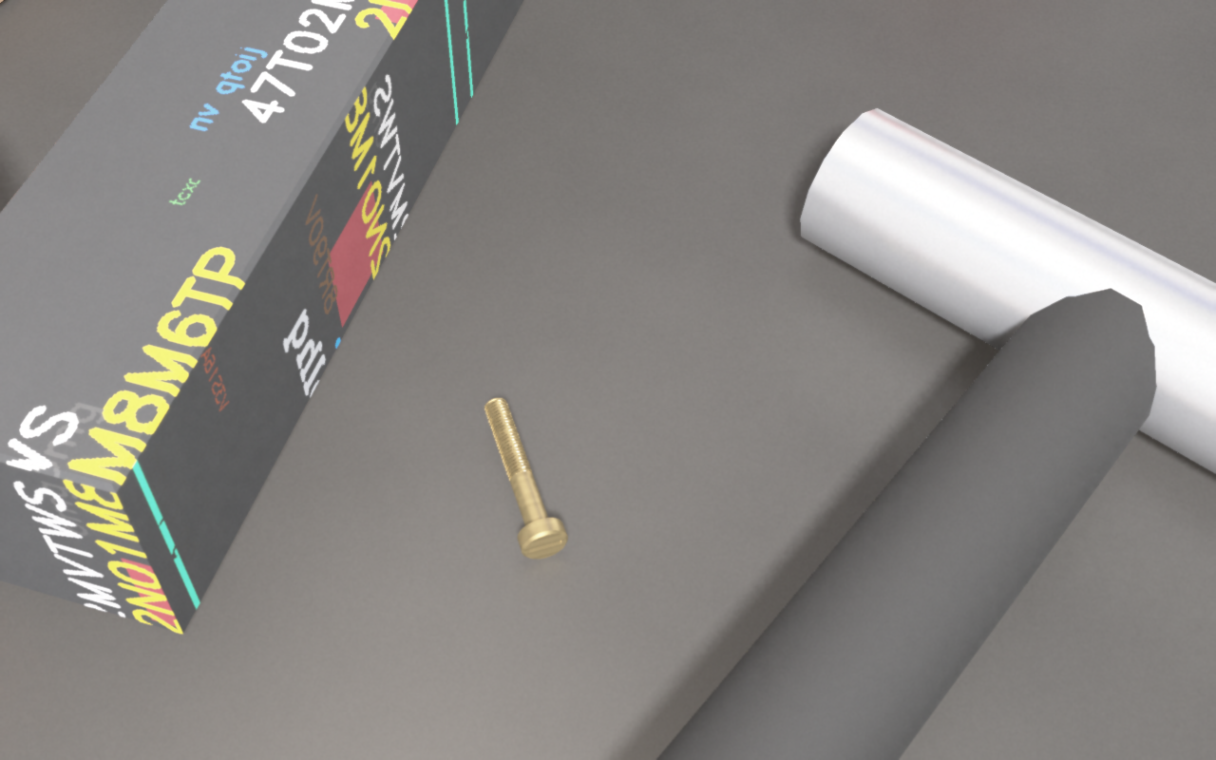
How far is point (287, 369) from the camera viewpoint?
0.227m

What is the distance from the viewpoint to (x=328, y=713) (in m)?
0.206

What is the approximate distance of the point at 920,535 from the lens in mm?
196

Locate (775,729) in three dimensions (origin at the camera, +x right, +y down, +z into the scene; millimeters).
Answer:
(21, 44, 178)

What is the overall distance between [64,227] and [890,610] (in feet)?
0.432

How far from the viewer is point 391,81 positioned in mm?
242

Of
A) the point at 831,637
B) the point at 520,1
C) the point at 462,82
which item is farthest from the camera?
the point at 520,1

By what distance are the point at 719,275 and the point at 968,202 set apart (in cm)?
4.8

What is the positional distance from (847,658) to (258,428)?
9.8 centimetres

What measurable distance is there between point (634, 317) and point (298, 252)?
63 millimetres

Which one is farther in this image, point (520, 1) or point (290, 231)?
point (520, 1)

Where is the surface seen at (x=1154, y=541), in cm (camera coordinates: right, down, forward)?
(8.8, 2.6, 22.6)

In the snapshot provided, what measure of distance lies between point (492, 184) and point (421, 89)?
25 millimetres

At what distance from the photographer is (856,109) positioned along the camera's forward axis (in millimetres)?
287

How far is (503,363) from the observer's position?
0.246 metres

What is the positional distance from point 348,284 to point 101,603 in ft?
0.221

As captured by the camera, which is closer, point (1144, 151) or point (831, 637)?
point (831, 637)

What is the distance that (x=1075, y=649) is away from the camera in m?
0.214

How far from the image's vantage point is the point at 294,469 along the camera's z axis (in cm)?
23.2

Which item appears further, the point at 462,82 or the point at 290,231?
the point at 462,82

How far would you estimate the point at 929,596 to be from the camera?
191 millimetres

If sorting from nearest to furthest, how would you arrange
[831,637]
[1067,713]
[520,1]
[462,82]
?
[831,637] < [1067,713] < [462,82] < [520,1]

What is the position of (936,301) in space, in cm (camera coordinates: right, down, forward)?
(5.6, -1.3, 24.2)
